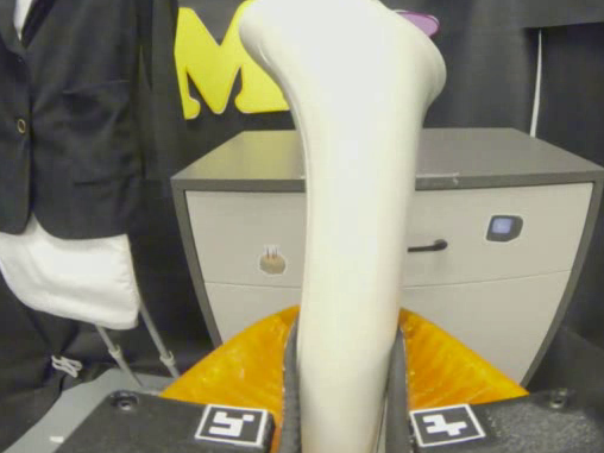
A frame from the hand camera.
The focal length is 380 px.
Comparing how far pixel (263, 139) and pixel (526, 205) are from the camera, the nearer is pixel (526, 205).
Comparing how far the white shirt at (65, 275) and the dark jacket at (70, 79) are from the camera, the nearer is the dark jacket.
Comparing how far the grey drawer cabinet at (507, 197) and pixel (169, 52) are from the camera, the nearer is the grey drawer cabinet at (507, 197).
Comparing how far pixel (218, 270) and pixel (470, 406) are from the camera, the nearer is pixel (470, 406).
